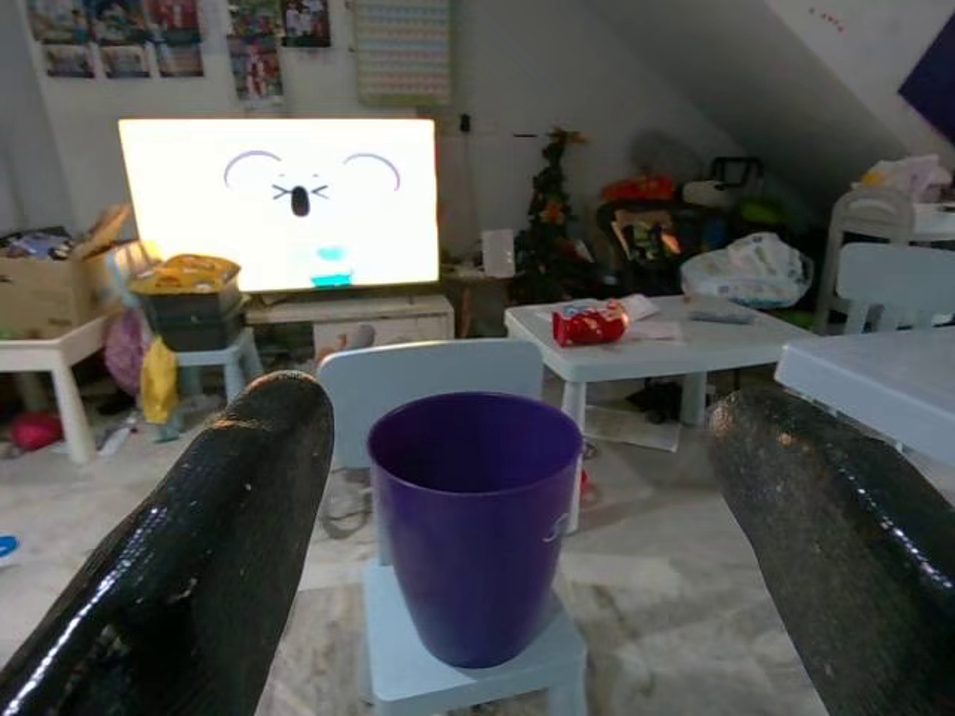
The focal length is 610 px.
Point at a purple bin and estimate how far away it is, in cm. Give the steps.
Location: (472, 469)
Edge pixels: (433, 653), (485, 394)
Apparent span = sqrt((485 - 433)^2 + (653 - 394)^2) = 264 px
Physical span ≈ 36.1 cm
Distance from the camera = focal length * physical span / apparent span = 610 * 36.1 / 264 = 83.4 cm
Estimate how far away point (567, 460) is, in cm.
80.4
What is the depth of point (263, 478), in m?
0.07
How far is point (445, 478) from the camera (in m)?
0.90
